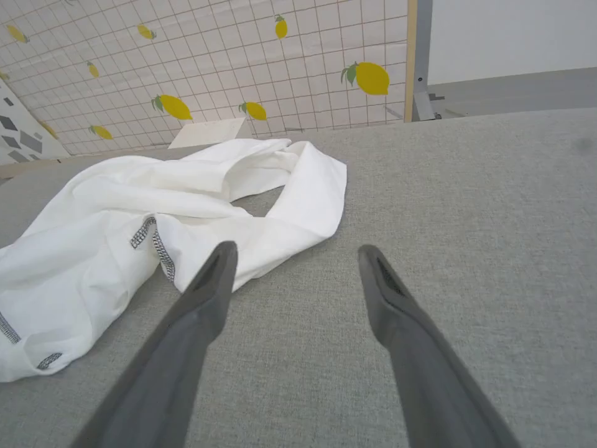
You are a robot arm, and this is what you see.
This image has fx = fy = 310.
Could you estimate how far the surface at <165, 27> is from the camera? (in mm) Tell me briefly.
Looking through the camera, the surface at <165, 27> is about 751mm away.
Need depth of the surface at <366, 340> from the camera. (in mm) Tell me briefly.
Seen from the camera, the surface at <366, 340> lies at a depth of 212mm.
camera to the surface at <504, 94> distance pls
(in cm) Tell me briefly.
The surface at <504, 94> sits 93.2cm from the camera.
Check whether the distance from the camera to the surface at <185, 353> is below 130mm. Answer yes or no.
yes
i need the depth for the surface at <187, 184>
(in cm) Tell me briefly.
The distance from the camera to the surface at <187, 184> is 28.2cm.
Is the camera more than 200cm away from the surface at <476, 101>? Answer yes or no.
no
